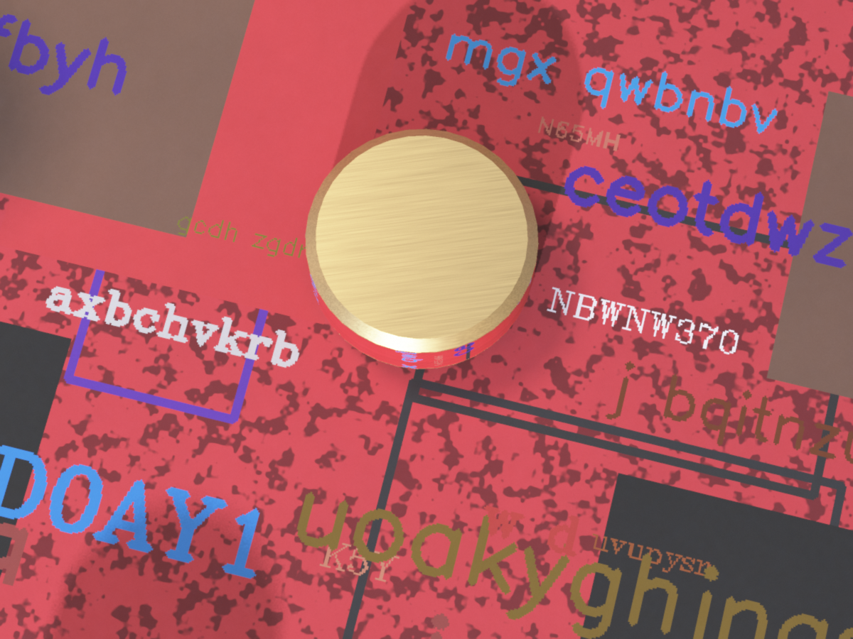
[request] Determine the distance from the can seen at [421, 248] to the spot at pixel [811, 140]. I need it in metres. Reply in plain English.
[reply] Around 0.163 meters, point to point.
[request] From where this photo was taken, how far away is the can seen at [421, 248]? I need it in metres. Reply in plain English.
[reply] It's 0.762 meters away.
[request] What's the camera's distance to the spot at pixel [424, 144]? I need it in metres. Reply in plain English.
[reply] 0.771 meters.
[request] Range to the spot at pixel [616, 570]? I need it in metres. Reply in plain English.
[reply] Estimated at 0.768 meters.
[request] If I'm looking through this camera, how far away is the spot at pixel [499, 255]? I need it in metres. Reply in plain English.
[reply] Depth: 0.761 meters.
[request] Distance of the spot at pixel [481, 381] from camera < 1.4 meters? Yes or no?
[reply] Yes.
